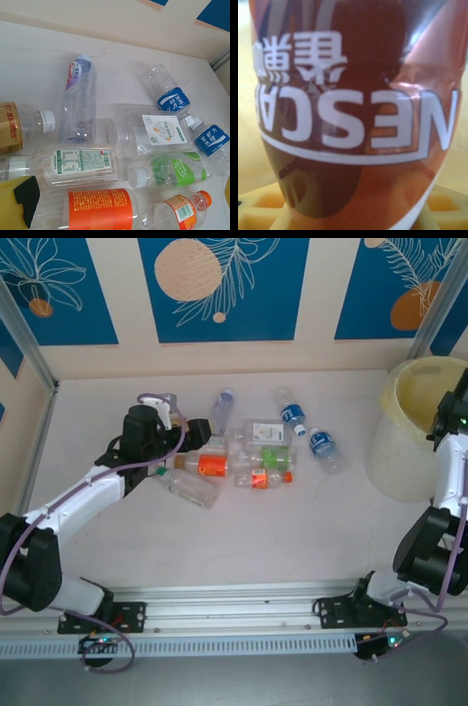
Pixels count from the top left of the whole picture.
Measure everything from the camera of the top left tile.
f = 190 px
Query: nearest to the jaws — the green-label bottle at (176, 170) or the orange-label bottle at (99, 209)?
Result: the orange-label bottle
